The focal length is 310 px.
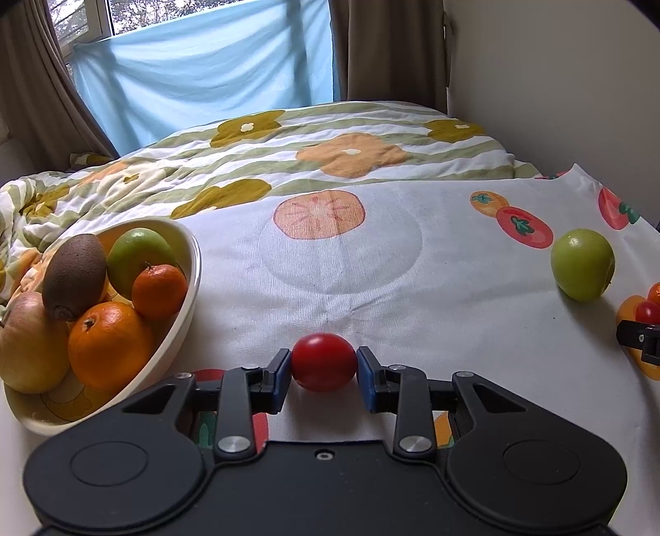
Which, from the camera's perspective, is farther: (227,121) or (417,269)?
(227,121)

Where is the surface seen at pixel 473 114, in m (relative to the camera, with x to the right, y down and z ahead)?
(0.623, -0.726, 1.038)

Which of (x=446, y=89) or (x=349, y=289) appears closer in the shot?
(x=349, y=289)

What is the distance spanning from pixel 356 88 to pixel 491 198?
47.85 inches

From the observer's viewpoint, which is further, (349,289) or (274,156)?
(274,156)

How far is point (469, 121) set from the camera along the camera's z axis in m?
1.088

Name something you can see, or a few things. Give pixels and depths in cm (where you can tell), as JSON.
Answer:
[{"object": "red tomato", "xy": [324, 362], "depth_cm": 13.6}, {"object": "pear", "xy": [29, 346]}, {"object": "green apple", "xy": [138, 256], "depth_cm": 17.8}, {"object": "blue sheet", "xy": [198, 70], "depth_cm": 109.3}, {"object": "kiwi", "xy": [74, 276], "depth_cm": 14.3}, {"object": "floral quilt", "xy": [289, 157], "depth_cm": 77.0}]

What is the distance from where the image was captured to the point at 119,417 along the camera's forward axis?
0.062 meters

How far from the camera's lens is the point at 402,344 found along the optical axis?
17.4 cm

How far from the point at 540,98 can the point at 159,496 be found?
3.732ft

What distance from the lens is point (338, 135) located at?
2.802 ft

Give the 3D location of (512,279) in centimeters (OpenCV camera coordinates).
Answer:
(13.9, -0.5, 20.0)

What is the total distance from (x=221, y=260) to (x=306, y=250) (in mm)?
69

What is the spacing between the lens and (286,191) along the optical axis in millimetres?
622

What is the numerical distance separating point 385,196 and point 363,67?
1206 millimetres

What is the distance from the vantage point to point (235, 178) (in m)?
0.717

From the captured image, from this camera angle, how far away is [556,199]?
26.9 centimetres

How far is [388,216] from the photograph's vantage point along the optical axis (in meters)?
0.261
